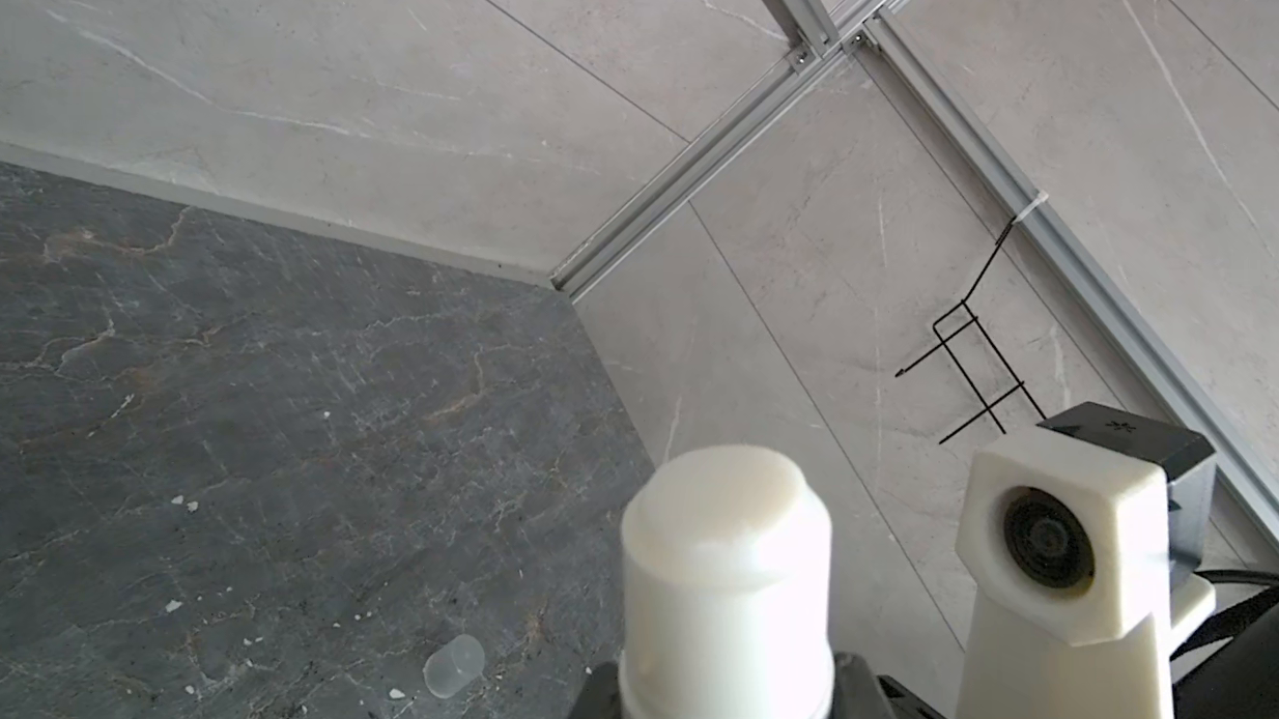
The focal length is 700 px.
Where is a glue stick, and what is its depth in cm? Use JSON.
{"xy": [722, 583], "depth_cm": 6.6}
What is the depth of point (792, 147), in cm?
81.7
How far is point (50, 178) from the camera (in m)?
0.410
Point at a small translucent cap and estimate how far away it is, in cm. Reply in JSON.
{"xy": [453, 663], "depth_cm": 42.1}
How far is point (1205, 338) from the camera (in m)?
0.630
